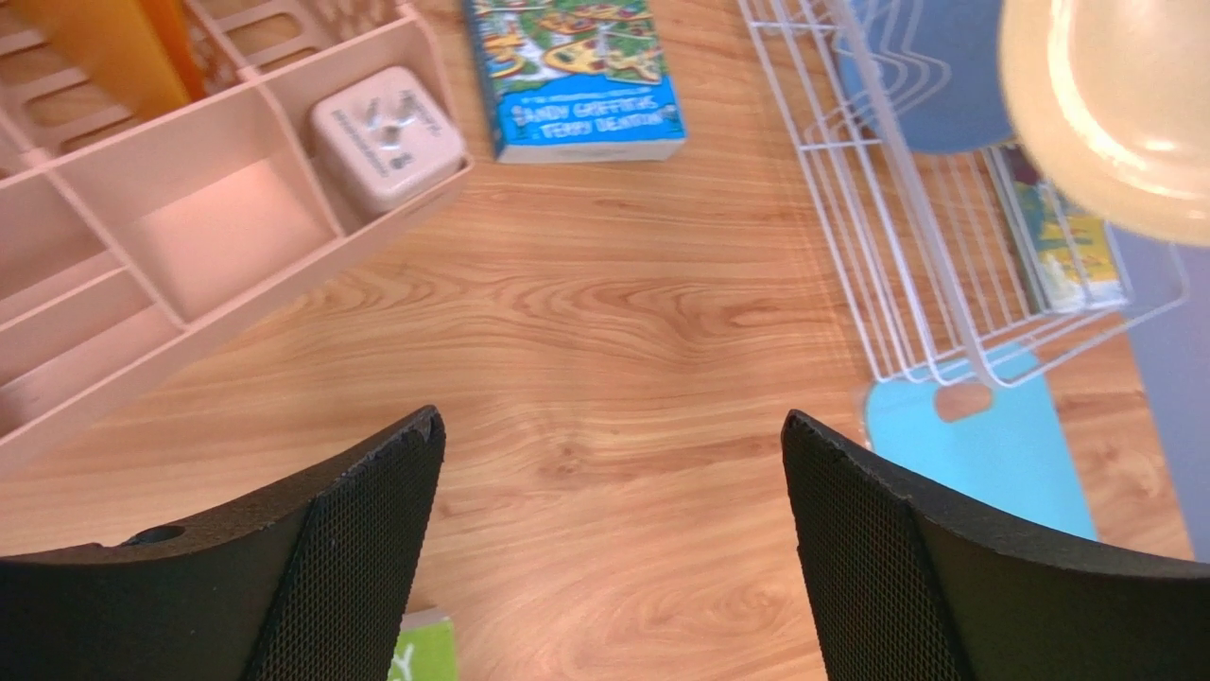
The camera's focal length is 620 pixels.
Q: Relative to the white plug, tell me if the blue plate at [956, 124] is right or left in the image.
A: right
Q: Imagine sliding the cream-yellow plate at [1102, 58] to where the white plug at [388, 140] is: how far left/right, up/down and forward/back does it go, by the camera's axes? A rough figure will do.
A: 32 centimetres to the left, 2 centimetres down, 4 centimetres forward
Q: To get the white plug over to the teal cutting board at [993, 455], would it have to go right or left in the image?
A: right
